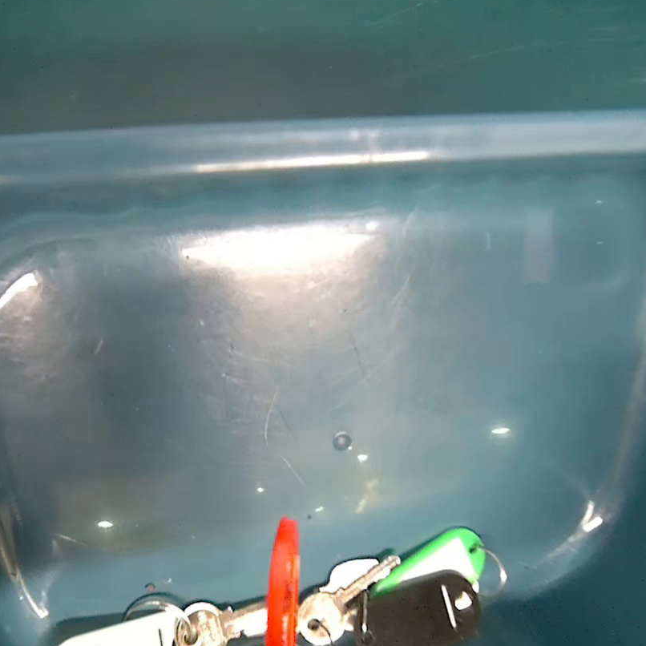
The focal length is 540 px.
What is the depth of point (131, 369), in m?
0.167
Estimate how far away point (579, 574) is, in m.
0.205
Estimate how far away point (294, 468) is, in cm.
19.1
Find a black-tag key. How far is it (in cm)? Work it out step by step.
Position in the image: (421, 618)
Opposite edges: (357, 638), (479, 601)
Size in the image = √((479 − 357)² + (638 − 601)²) = 127 px
Actual size ≈ 4.6 cm
Distance from the camera = focal length × actual size / size in the image = 540 × 4.6 / 127 = 19.6 cm
